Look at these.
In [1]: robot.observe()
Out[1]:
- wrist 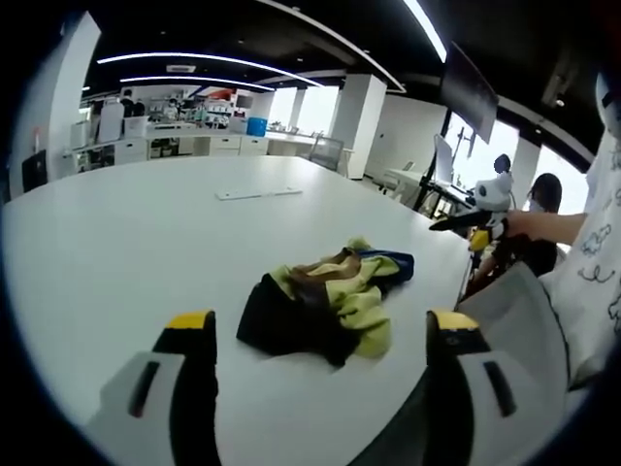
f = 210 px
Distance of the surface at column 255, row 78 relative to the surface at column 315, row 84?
~2.11 metres.

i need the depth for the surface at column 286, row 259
~0.36 metres.

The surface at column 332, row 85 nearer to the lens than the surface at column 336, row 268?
Nope.

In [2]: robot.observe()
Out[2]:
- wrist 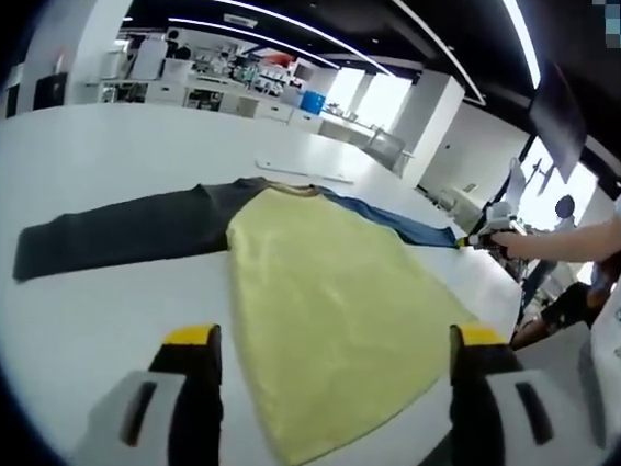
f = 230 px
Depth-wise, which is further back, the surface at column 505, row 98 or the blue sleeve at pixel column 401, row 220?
The surface at column 505, row 98.

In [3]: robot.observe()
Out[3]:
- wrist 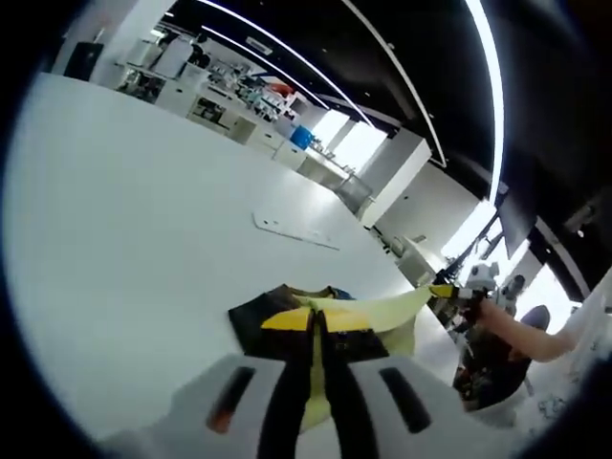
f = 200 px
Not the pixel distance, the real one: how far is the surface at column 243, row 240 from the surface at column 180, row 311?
~0.19 metres.

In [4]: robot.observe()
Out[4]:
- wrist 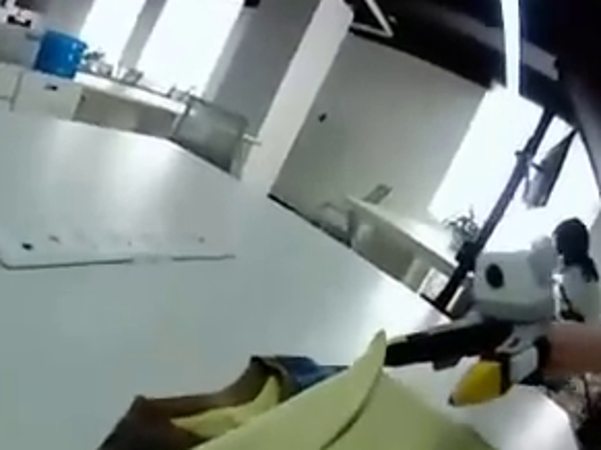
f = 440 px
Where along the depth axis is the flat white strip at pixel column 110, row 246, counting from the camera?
~0.37 metres.

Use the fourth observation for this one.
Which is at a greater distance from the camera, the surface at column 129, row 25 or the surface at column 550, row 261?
The surface at column 129, row 25.

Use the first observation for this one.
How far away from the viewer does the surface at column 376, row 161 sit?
~5.07 metres.

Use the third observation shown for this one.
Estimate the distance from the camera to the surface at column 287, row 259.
~0.39 metres.

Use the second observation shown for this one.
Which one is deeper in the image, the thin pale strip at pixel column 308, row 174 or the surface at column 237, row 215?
The thin pale strip at pixel column 308, row 174.

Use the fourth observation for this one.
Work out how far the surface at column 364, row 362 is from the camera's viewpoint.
~0.37 metres.

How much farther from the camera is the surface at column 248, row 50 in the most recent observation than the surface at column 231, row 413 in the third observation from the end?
4.39 metres.

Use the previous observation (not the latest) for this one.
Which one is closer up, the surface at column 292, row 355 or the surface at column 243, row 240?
The surface at column 292, row 355.

